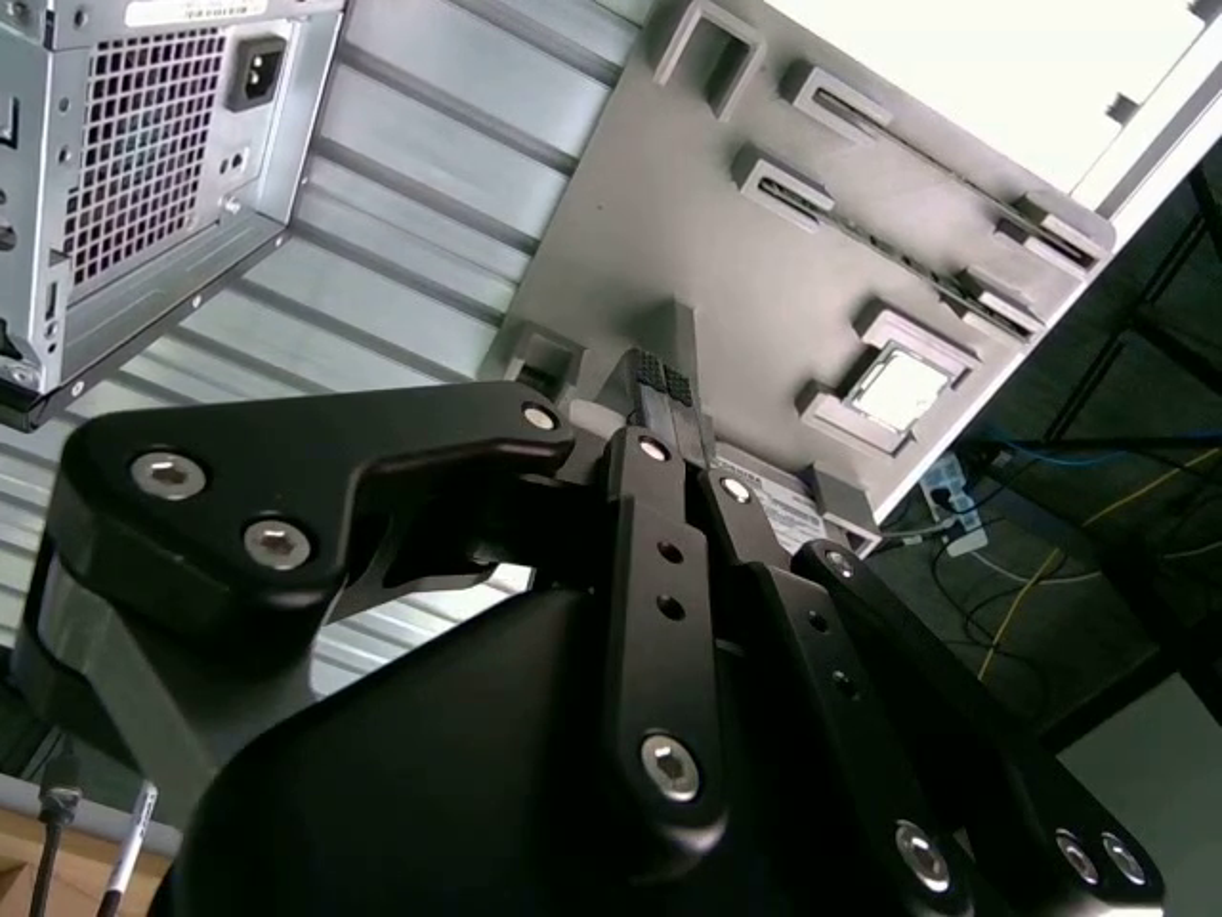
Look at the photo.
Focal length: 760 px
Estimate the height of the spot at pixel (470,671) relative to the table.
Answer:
28.4cm
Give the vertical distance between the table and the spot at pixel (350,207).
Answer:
0.0cm
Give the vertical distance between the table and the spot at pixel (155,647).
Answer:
28.8cm
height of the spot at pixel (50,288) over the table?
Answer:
16.7cm
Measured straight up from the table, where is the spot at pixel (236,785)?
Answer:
30.2cm
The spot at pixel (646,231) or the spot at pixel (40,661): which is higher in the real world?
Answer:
The spot at pixel (40,661)
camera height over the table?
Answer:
33.4cm
